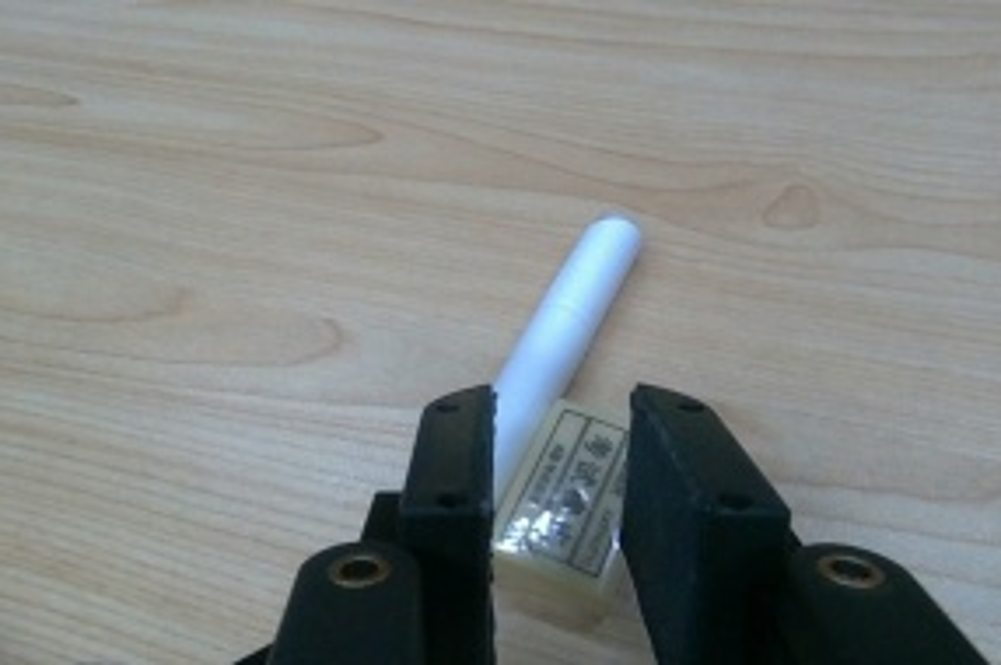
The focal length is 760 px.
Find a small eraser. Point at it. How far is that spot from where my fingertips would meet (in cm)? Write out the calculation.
Where the fingertips would meet: pixel (545, 463), depth: about 11.2 cm
Small eraser: pixel (554, 530), depth: about 12.6 cm
Ahead = object depth - fingertip depth = 12.6 - 11.2 = 1.4 cm
Right of the fingertips: about 0.3 cm
Down from the fingertips: about 1.2 cm
Total distance = sqrt(ahead^2 + right^2 + down^2) = sqrt(1.4^2 + 0.3^2 + 1.2^2) = 1.9 cm
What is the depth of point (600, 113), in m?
0.195
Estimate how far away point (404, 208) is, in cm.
18.6
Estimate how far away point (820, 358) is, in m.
0.151
